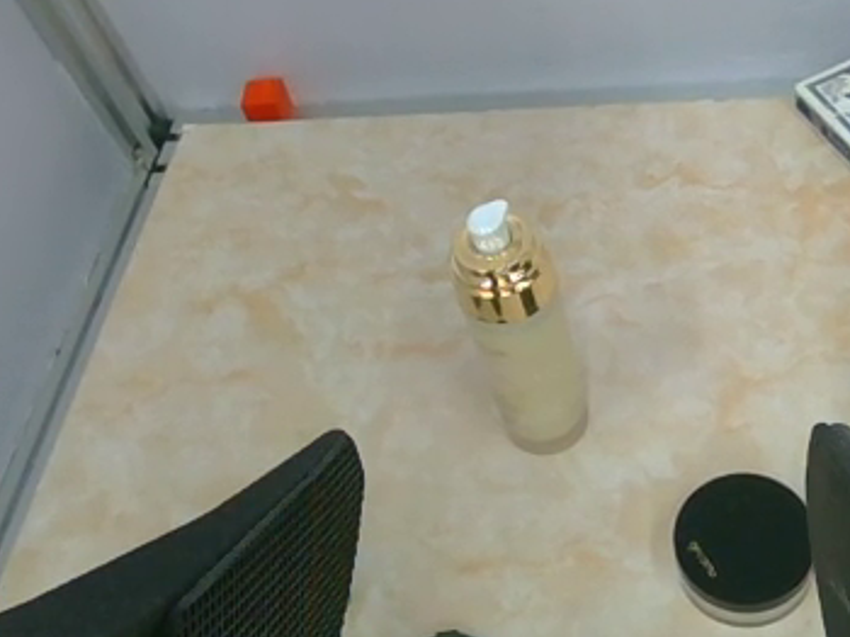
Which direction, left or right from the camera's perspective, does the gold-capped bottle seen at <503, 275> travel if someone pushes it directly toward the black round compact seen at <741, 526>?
Right.
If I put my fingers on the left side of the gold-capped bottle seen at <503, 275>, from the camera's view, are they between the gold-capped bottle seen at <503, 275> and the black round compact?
No.
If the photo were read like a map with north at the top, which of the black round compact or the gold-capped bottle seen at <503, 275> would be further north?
The gold-capped bottle.
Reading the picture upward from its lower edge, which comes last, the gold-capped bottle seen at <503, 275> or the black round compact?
The gold-capped bottle.
